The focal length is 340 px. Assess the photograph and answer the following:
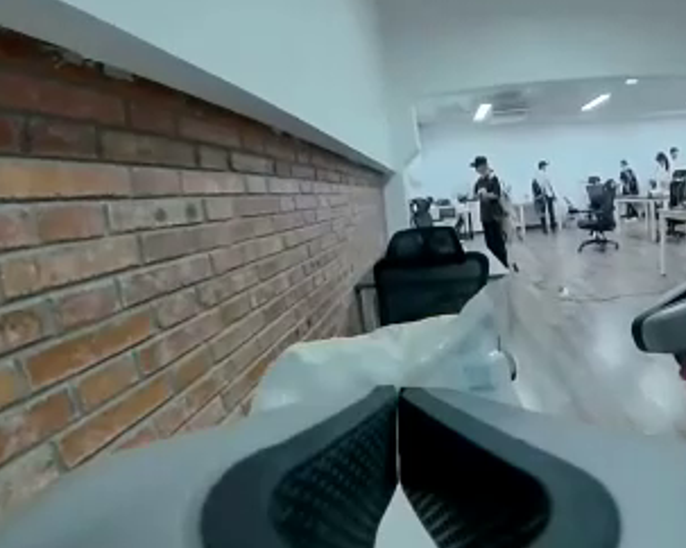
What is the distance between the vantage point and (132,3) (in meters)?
0.331

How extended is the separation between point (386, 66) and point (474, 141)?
235.9cm

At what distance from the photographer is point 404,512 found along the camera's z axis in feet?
1.466

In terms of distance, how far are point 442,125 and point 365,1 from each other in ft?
9.480

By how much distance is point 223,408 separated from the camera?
0.729 m

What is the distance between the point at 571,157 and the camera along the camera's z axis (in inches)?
159.73

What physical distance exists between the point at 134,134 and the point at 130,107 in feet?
0.155

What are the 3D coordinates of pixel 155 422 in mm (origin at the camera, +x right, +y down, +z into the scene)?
(-322, 258, 547)

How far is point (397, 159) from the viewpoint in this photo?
109.09 inches

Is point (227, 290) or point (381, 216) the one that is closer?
point (227, 290)

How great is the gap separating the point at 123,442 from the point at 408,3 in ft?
11.035

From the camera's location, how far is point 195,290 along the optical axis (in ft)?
2.231

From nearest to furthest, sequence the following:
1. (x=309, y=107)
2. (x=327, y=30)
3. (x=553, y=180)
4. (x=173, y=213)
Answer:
(x=173, y=213) → (x=309, y=107) → (x=327, y=30) → (x=553, y=180)

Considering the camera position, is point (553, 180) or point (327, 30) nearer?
point (327, 30)

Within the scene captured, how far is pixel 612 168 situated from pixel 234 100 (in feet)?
17.727

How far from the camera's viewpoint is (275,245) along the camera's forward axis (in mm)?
1012

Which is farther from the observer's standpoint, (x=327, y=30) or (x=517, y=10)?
(x=517, y=10)

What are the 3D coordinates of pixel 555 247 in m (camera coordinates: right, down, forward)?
(3.115, -0.317, 4.426)

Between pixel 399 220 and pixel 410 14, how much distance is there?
186.4 cm

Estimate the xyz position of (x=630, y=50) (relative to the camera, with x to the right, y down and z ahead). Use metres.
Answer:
(2.445, -1.863, 1.915)

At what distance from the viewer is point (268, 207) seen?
3.213ft

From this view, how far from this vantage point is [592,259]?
388.1 cm

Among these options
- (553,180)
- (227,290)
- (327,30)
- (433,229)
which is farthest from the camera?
(553,180)
